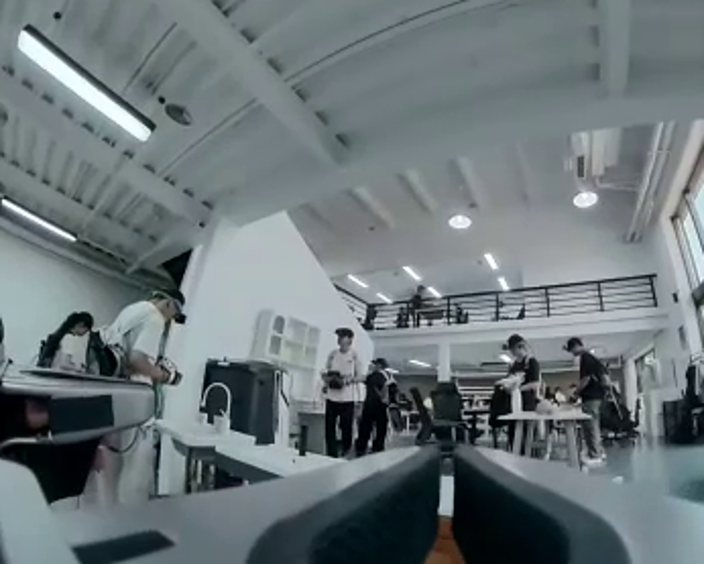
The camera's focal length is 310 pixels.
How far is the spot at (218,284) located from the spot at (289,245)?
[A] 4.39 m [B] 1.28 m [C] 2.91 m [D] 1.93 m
[D]

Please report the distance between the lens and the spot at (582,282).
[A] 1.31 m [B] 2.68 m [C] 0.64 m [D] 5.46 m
[D]

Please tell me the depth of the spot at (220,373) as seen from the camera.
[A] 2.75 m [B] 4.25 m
[A]

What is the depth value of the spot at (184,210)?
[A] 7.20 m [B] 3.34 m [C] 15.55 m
[B]

